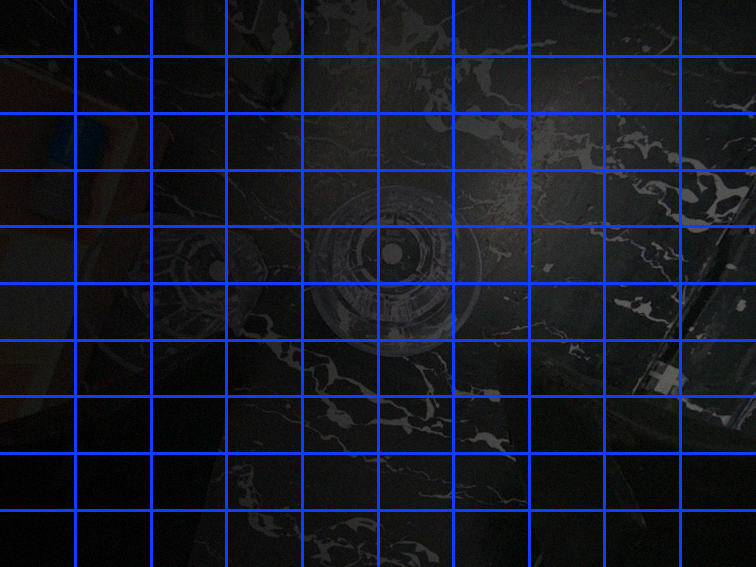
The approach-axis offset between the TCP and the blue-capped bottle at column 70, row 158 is 15.3cm.
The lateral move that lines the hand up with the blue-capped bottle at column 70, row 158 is 17.9cm to the left.
